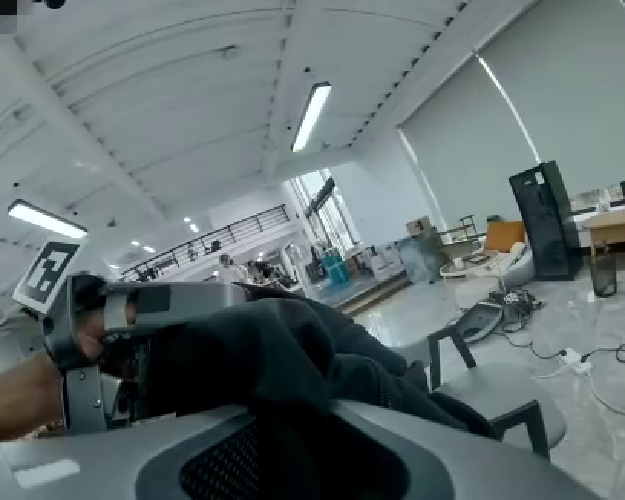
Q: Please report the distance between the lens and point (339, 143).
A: about 4.40 m
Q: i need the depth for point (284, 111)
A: about 2.65 m
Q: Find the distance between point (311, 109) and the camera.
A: about 2.41 m
